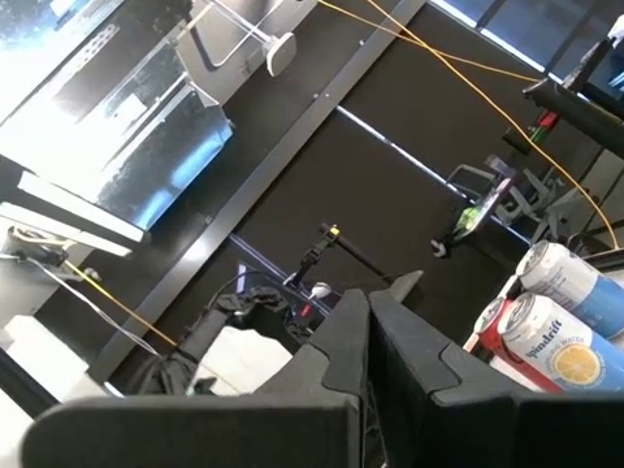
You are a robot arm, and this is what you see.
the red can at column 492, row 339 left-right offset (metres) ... right by 0.174
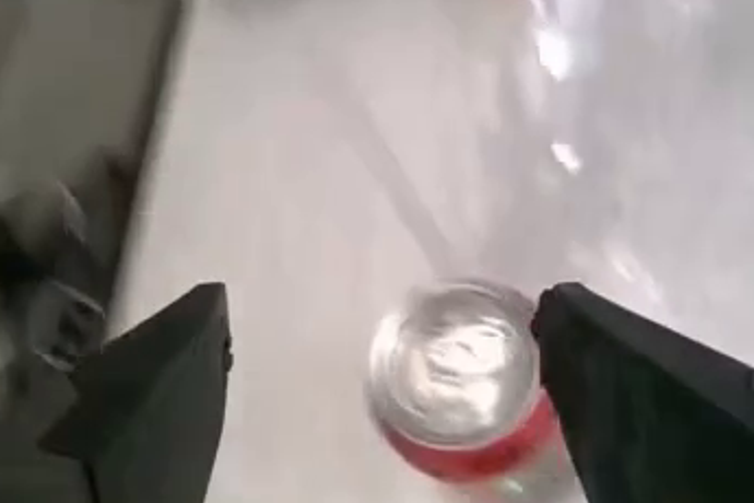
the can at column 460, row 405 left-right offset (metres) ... right by 0.029
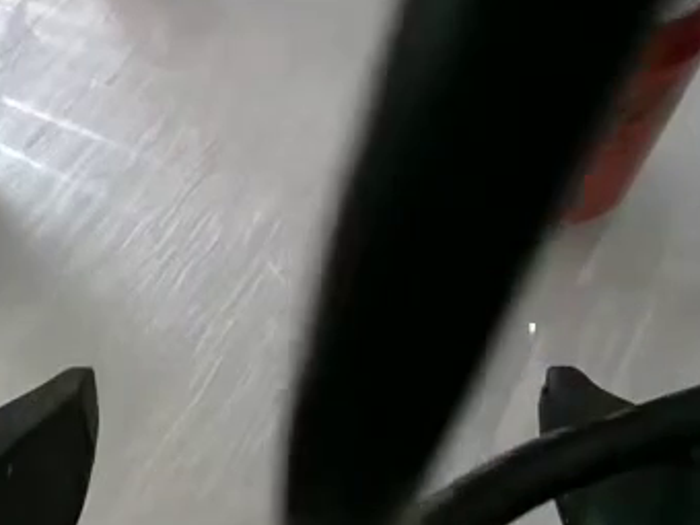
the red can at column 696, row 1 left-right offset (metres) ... right by 0.115
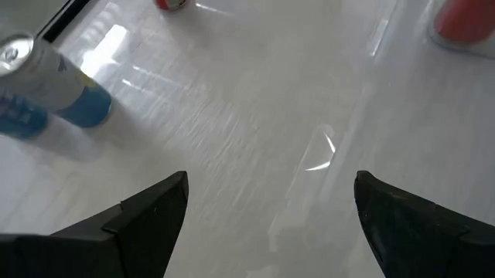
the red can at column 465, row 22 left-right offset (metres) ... right by 0.234
